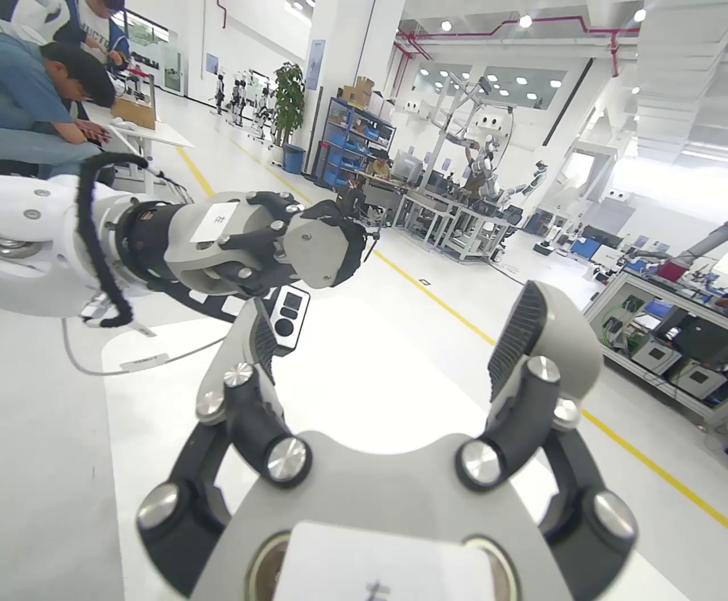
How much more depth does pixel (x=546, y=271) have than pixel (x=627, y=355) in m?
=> 2.59
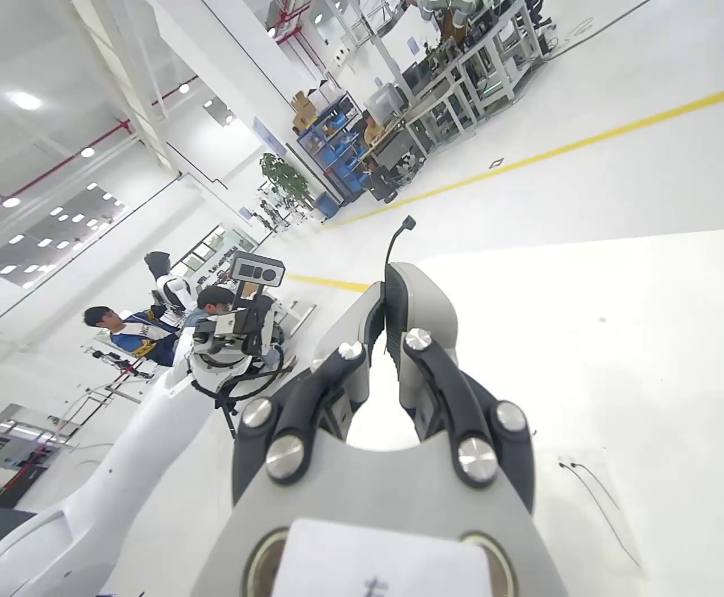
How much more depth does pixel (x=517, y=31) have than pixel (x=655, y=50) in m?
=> 1.24
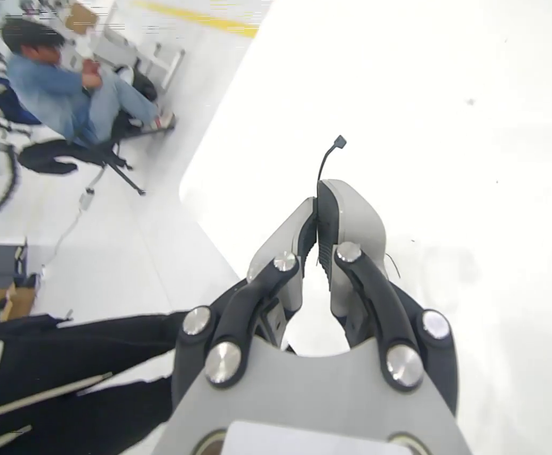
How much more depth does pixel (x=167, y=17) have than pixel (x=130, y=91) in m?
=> 0.78
